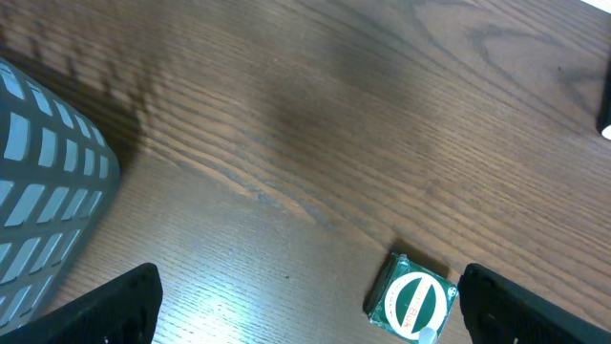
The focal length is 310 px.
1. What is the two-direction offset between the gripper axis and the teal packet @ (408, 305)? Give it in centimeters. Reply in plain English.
The in-plane displacement from the gripper axis to the teal packet @ (408, 305) amounts to 8.7 cm right and 14.8 cm down.
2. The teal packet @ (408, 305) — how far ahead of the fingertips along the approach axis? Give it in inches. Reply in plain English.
The forward distance from the fingertips along the approach axis to the teal packet @ (408, 305) is 4.7 in.
